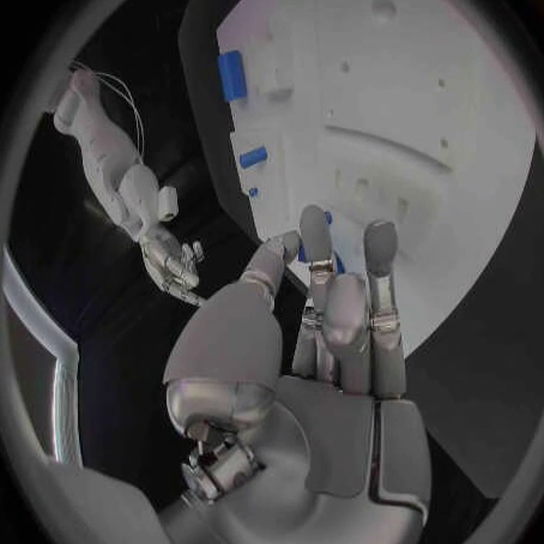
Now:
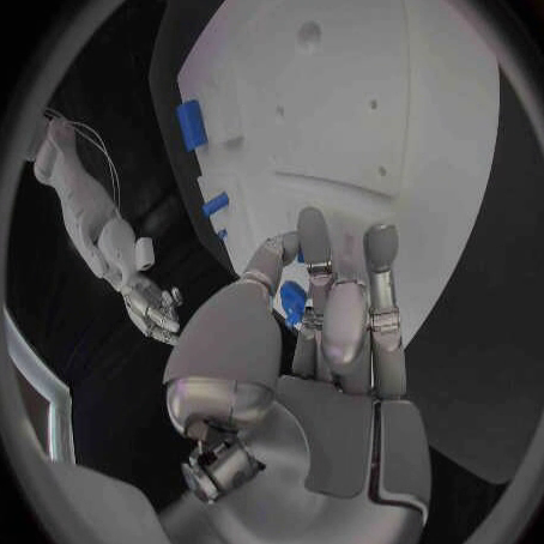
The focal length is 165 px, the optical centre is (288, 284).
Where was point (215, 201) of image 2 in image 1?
[251, 155]
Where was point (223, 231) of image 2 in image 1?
[254, 190]
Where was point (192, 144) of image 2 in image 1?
[230, 95]
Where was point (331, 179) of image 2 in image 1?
[391, 141]
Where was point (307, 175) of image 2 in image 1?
[365, 134]
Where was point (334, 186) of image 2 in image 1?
[393, 149]
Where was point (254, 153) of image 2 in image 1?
[304, 107]
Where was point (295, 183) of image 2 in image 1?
[349, 141]
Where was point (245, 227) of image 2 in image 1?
[281, 184]
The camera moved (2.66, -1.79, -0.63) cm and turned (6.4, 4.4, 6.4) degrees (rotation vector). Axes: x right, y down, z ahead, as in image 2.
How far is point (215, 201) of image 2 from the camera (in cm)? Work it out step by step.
Same point in image 1: (251, 155)
Lens distortion: too large to triangulate
Depth by eye ≈ 20.3 cm
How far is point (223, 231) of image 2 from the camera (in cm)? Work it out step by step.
Same point in image 1: (254, 190)
Lens distortion: too large to triangulate
Depth by eye ≈ 28.1 cm
